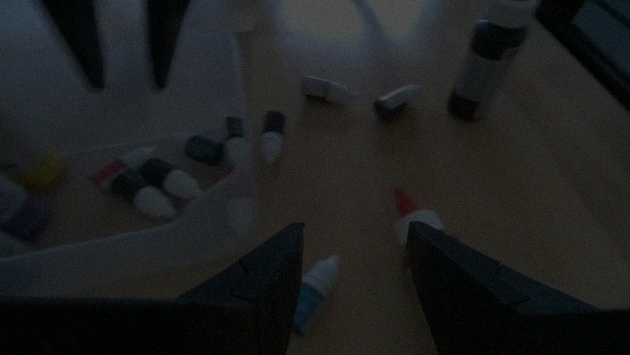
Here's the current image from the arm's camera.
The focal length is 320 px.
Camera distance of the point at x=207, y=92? It's 30.1 centimeters away.
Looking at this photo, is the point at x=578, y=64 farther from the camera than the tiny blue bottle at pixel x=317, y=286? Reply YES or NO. YES
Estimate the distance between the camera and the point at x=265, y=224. I'd say 21.7 centimeters.
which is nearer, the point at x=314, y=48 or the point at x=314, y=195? It's the point at x=314, y=195.
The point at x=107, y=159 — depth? Roughly 25.3 centimeters.
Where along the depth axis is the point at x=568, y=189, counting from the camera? 22.8 centimeters, roughly.
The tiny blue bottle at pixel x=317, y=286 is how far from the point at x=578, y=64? Looks like 34.3 centimeters.
